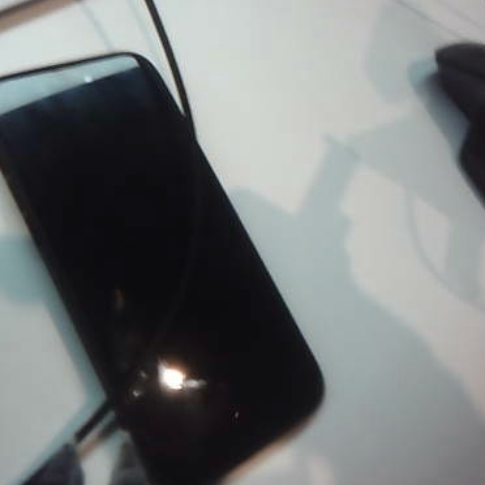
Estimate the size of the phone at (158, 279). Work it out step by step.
Physical size ≈ 16.8 cm
Opposite edges: (48, 67), (251, 456)
Size in the image = √((251 − 48)² + (456 − 67)²) = 439 px
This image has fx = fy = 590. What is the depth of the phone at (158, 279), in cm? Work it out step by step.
Depth = focal length × physical size ÷ size in the image = 590 × 16.8 ÷ 439 = 22.6 cm
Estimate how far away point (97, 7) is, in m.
0.271
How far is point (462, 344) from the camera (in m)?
0.277
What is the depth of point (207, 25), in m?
0.294
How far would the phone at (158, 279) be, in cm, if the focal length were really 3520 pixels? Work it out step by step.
Depth = focal length × physical size ÷ size in the image = 3520 × 16.8 ÷ 439 = 134.7 cm
